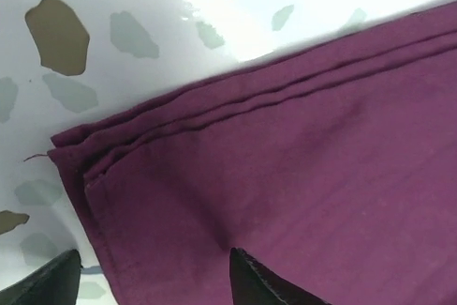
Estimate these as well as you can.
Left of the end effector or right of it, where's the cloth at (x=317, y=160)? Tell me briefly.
Compared with the jaws, the cloth at (x=317, y=160) is off to the right.
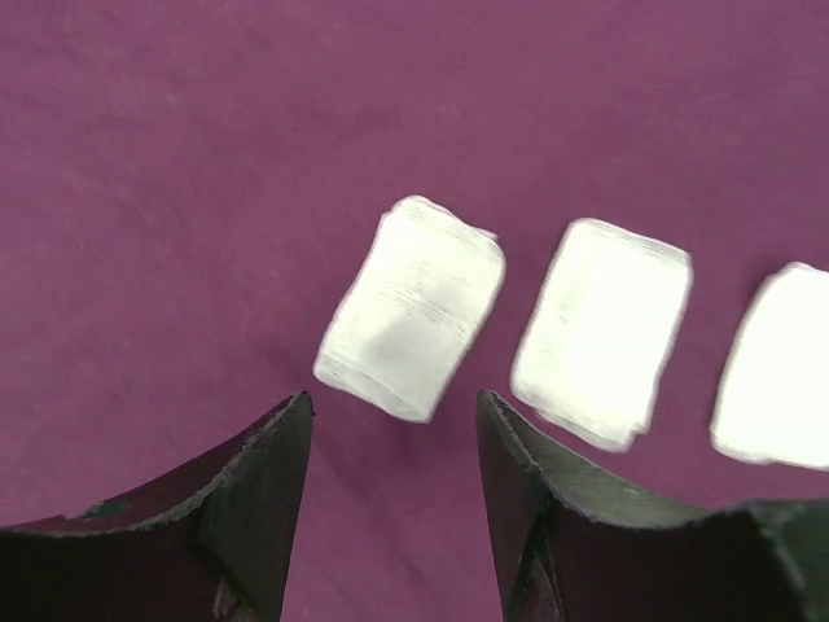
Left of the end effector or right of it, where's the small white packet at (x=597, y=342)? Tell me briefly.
Compared with the jaws, the small white packet at (x=597, y=342) is off to the right.
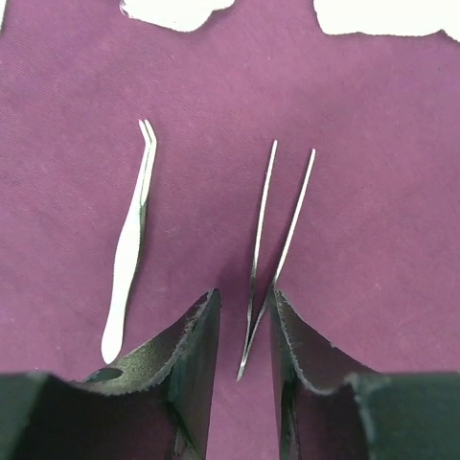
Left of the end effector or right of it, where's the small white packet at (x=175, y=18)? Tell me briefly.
Compared with the jaws, the small white packet at (x=175, y=18) is off to the left.
